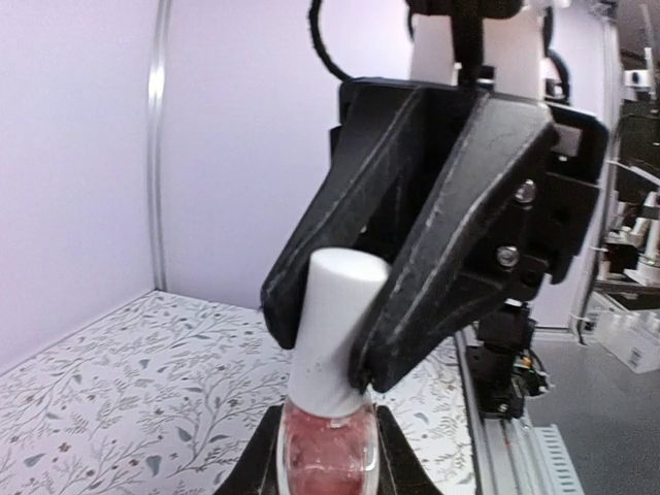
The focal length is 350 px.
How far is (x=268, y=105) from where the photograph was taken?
700 mm

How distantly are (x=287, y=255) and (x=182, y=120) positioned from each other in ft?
2.689

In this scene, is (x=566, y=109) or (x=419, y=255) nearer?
(x=419, y=255)

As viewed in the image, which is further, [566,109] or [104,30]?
[104,30]

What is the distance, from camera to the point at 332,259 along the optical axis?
0.208 ft

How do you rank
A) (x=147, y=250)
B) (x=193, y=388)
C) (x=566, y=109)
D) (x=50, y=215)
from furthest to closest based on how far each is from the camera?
(x=147, y=250)
(x=50, y=215)
(x=193, y=388)
(x=566, y=109)

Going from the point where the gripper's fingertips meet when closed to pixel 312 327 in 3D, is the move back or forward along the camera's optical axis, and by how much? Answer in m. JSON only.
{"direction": "back", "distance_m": 0.030}

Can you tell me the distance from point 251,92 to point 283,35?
143 millimetres

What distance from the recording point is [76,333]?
1.823 feet

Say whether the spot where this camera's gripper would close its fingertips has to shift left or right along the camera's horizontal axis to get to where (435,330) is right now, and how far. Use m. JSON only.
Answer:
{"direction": "right", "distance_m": 0.026}

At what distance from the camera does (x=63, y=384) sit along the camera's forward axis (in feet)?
1.333

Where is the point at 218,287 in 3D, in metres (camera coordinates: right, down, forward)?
(-0.263, 0.108, 0.822)

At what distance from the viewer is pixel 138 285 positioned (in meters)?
0.786

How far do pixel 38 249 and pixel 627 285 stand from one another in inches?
63.23

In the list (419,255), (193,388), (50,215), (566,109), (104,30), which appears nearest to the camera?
(419,255)

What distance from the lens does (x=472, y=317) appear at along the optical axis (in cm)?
9.7

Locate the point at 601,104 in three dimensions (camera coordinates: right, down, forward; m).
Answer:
(0.570, -0.286, 0.535)

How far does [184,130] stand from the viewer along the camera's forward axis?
29.86 inches

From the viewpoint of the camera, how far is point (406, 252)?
0.205 feet

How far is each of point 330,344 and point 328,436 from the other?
0.88 inches

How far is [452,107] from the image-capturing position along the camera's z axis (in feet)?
0.312

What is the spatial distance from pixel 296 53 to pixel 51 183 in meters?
0.553

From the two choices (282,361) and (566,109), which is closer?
(566,109)

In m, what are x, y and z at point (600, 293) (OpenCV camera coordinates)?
(0.876, 0.162, 0.882)

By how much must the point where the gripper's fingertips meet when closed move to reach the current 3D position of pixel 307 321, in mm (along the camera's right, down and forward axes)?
(-4, -37, -29)

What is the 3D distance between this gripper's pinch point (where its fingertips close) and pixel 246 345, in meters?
0.540

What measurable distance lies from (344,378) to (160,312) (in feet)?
2.408
